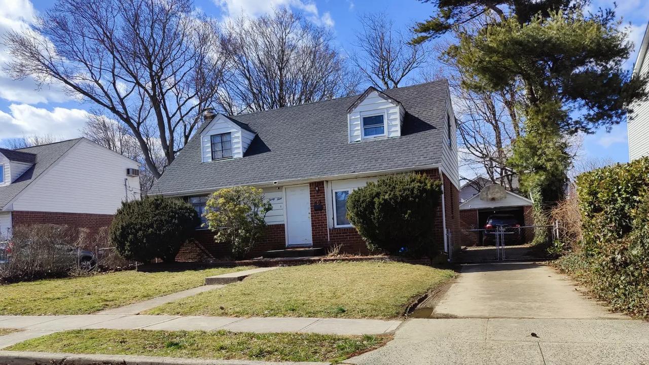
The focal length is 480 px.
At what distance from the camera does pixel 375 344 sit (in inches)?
211

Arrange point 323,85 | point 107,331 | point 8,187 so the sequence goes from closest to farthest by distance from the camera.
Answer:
point 107,331 < point 8,187 < point 323,85

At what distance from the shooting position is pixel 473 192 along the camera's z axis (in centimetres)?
4003

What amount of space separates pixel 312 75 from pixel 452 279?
24.9m

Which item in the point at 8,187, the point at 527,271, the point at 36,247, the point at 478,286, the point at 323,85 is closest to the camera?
the point at 478,286

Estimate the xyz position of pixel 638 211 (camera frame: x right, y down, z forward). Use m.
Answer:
(3.82, 0.35, 5.79)

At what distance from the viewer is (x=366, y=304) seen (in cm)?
754

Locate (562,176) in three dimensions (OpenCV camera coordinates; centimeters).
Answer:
(780, -19, 1561)

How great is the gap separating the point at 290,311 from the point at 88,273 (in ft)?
35.3

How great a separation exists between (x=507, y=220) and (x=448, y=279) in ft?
44.8

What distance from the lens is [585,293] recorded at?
8.04 meters

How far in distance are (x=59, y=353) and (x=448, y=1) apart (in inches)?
726

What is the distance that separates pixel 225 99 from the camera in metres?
33.6

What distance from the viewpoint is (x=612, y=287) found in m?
6.73

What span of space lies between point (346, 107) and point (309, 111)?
5.66ft

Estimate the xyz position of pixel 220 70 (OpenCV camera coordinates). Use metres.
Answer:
(-6.57, -7.09, 30.00)

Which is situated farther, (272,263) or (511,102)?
(511,102)

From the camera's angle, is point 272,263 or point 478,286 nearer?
point 478,286

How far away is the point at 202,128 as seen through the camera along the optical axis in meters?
20.7

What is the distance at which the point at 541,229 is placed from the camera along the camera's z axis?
54.2 ft

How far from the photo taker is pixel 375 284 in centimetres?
934

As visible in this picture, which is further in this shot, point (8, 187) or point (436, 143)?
point (8, 187)

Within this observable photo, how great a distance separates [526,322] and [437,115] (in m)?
11.1
